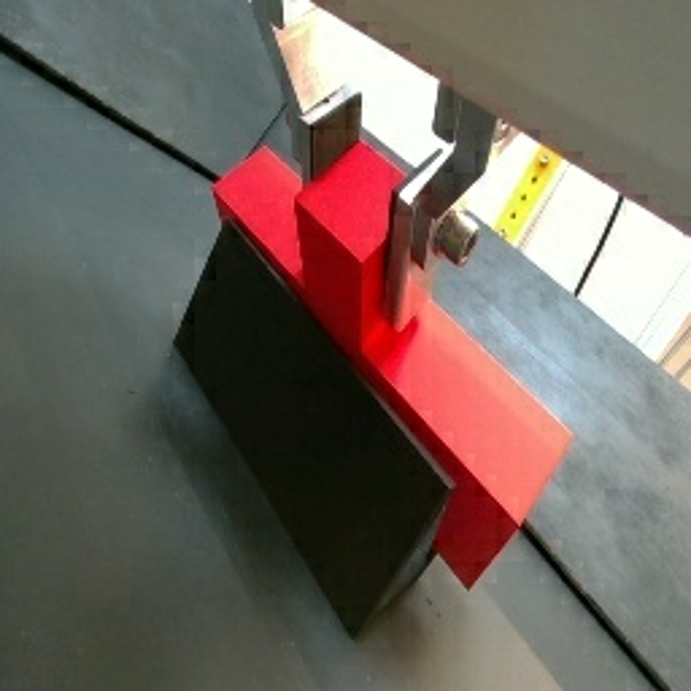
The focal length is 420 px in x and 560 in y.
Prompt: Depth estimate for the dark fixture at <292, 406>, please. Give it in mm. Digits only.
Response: 150

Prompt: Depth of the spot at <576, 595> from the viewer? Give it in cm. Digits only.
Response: 29.8

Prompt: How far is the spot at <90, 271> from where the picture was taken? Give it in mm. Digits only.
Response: 183

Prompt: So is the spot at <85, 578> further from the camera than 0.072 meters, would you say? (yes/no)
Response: yes

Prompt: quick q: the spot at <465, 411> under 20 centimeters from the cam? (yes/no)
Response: yes

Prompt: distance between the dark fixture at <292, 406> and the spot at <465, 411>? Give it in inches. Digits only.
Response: 2.3

